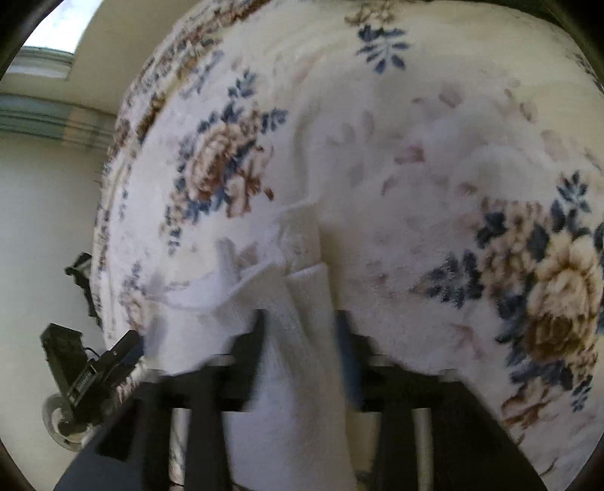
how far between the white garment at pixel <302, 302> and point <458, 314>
Around 112 millimeters
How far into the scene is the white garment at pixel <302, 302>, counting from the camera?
Around 148 millimeters
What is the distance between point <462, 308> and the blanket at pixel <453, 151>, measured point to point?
Around 114 millimeters
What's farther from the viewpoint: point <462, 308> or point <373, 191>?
Point <373, 191>
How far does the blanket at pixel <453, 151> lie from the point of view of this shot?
Around 131 millimeters
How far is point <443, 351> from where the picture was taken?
Around 134 millimeters
